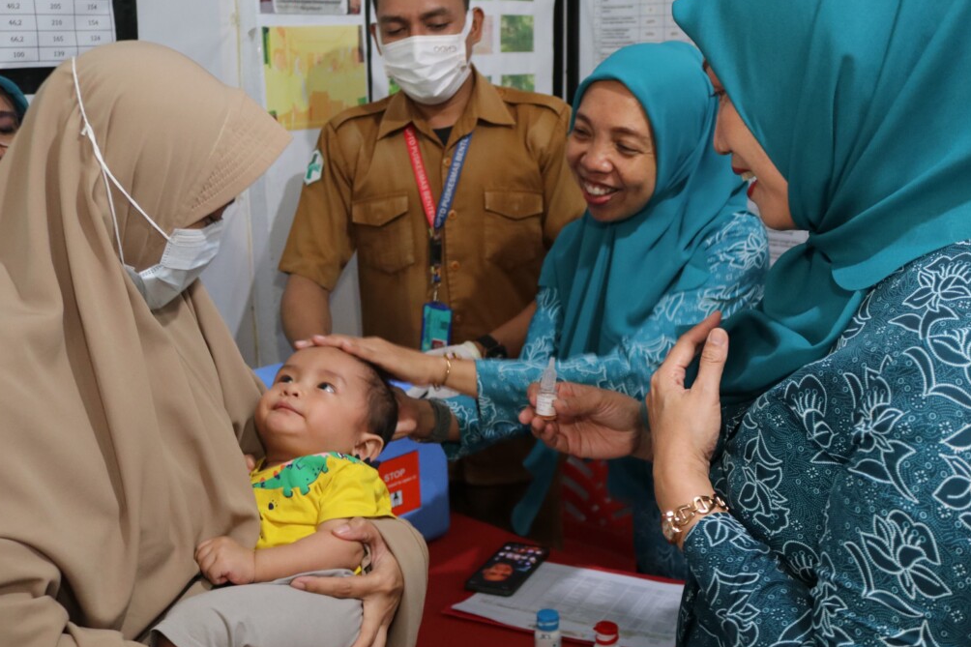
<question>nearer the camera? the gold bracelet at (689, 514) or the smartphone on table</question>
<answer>The gold bracelet</answer>
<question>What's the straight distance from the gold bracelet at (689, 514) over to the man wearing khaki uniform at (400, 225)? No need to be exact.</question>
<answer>4 feet</answer>
